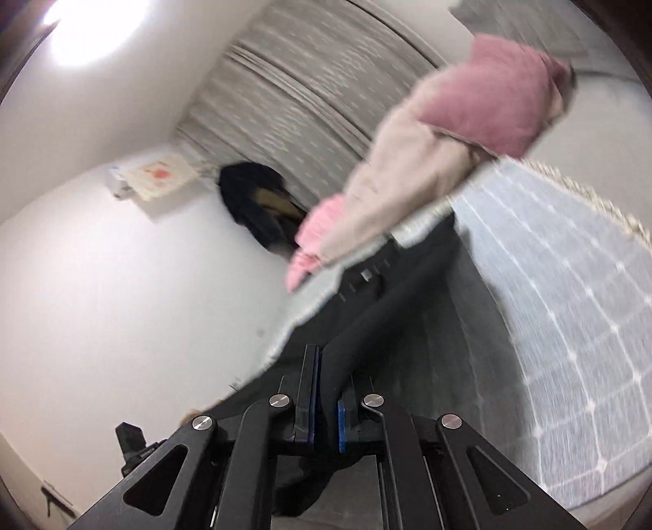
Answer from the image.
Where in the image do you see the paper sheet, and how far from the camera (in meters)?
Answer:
x=157, y=179, 1.70 m
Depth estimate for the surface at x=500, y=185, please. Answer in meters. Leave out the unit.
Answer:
0.52
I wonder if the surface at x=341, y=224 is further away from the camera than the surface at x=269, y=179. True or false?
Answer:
false
